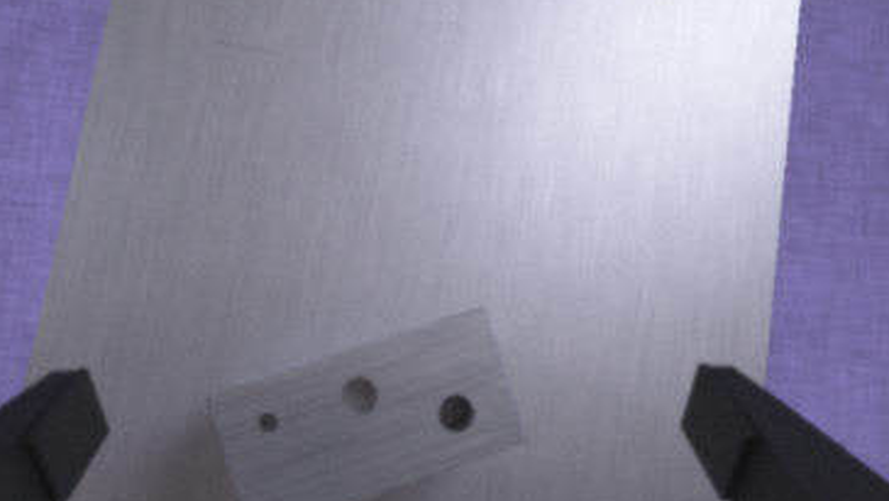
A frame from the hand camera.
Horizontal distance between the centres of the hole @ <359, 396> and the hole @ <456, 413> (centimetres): 2
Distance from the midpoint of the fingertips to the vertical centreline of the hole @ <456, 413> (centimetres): 2
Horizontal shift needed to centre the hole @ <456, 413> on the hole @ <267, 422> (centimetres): 4
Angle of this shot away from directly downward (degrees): 15
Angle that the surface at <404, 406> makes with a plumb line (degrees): 90
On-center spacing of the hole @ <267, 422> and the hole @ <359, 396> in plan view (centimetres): 2
